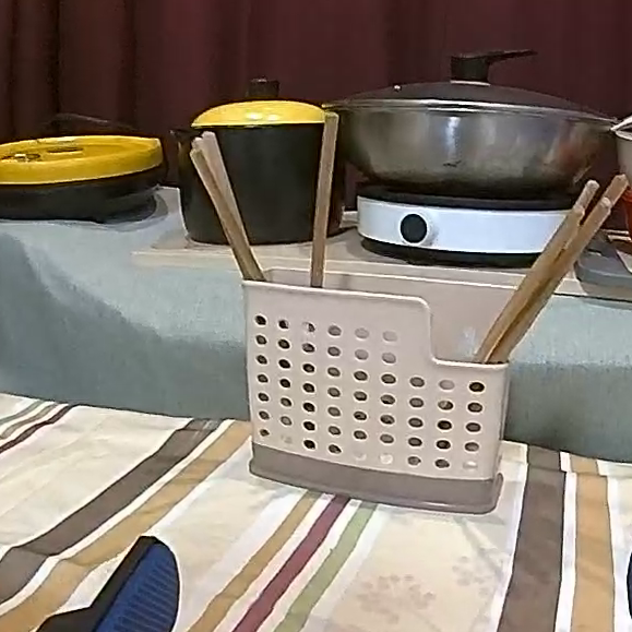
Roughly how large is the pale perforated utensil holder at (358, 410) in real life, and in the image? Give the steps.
Physical size ~ 18.0 cm
Edges: (248, 383), (505, 411)
Size in the image = sqrt((505 - 248)**2 + (411 - 383)**2) = 259 px
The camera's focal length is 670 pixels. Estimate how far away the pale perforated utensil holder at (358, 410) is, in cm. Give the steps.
Distance = focal length * physical size / size in the image = 670 * 18.0 / 259 = 46.6 cm
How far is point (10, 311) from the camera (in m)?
0.722
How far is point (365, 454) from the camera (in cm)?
45.4
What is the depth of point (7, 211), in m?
0.757
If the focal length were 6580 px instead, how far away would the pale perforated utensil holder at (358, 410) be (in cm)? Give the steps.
Distance = focal length * physical size / size in the image = 6580 * 18.0 / 259 = 457.3 cm
